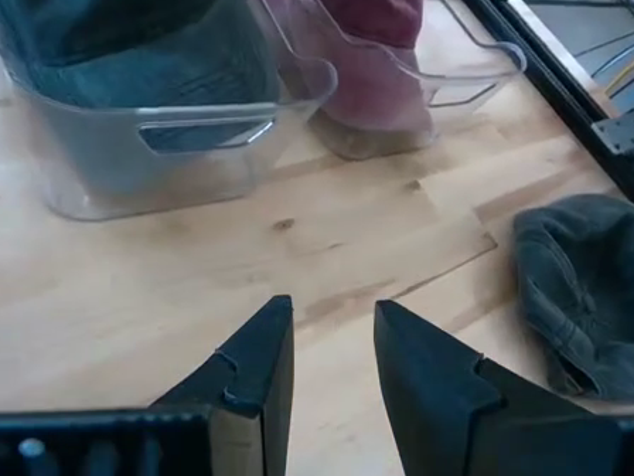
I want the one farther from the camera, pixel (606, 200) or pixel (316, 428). Pixel (606, 200).
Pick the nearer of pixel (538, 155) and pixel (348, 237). Pixel (348, 237).
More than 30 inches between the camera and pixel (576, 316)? Nope.
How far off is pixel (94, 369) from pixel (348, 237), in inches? 8.1 inches.
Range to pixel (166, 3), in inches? 10.6 inches.
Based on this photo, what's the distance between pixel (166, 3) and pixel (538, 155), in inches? 18.3 inches.
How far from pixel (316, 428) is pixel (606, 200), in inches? 15.0 inches.
